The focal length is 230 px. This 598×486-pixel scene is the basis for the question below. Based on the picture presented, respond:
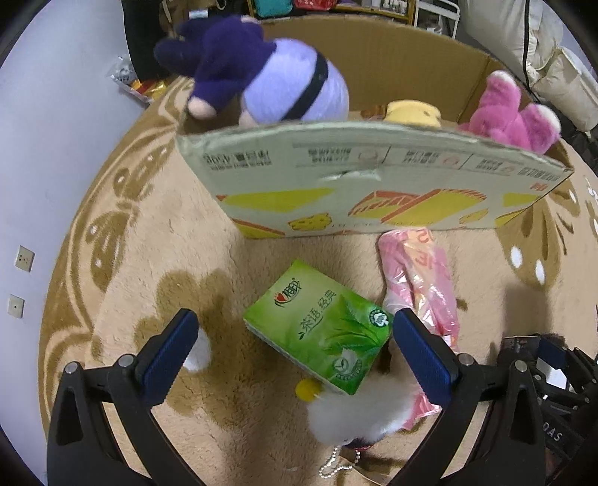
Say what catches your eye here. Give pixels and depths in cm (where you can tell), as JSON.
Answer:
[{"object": "pink plush", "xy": [512, 120]}, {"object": "yellow plush", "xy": [411, 110], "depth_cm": 15.2}, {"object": "white wall", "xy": [37, 150]}, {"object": "cardboard box", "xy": [374, 187], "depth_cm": 10.4}, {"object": "white fluffy keychain", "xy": [359, 411], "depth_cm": 8.9}, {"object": "purple plush", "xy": [262, 67], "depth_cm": 7.7}]

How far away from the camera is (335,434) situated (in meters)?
0.09

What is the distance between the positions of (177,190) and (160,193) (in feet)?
0.07

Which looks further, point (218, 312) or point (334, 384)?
point (218, 312)

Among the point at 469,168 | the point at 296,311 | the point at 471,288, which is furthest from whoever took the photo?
the point at 471,288

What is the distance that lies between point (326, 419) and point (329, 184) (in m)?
0.12

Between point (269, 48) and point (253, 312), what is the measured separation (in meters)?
0.14

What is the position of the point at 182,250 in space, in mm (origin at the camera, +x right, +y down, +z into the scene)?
(-94, 6, 176)

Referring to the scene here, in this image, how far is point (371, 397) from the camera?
3.70 inches

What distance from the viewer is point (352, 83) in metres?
0.17

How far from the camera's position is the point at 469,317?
139 mm

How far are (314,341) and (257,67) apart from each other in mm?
132

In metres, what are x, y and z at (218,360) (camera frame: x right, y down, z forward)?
(-0.055, 0.082, 0.142)

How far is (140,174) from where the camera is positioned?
0.23m

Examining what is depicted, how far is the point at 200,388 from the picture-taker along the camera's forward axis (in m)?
0.13

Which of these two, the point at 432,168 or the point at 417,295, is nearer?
the point at 432,168

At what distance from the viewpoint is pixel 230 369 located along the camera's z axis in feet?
0.46

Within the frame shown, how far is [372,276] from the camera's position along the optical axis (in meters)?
0.16
